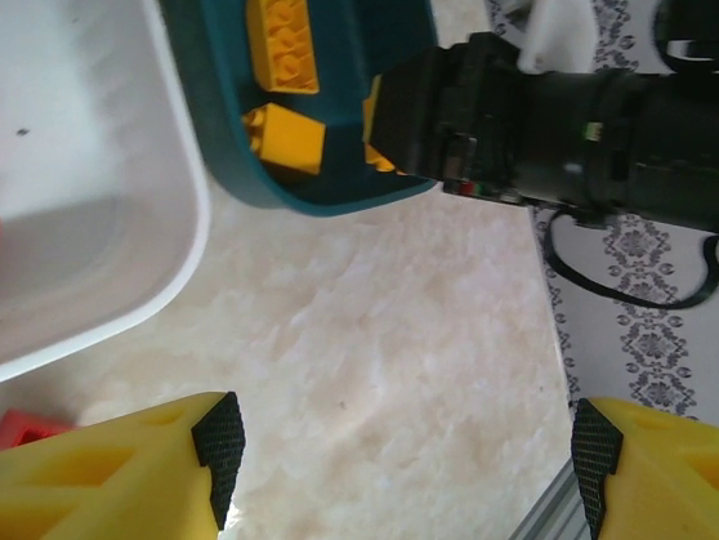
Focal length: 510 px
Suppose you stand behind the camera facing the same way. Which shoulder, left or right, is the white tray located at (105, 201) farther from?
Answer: Right.
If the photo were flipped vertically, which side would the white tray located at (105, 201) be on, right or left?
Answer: Left.
